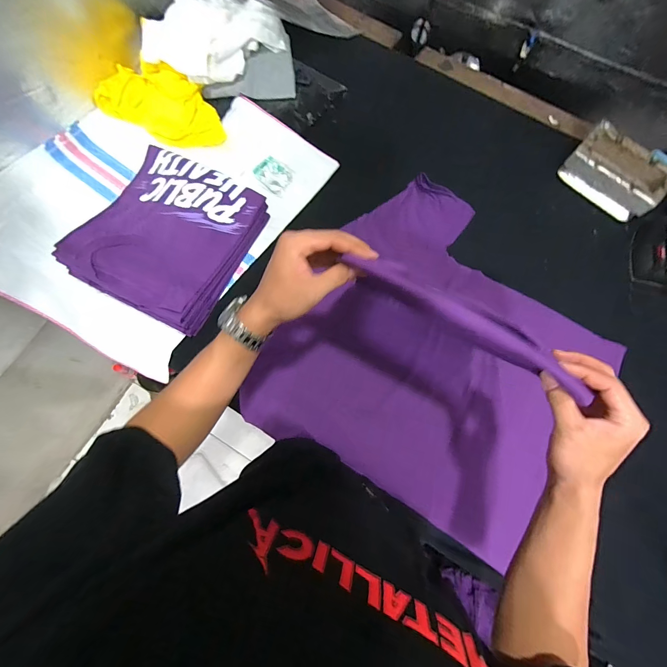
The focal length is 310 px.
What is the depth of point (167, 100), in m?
0.706
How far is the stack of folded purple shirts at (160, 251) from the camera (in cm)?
67.6
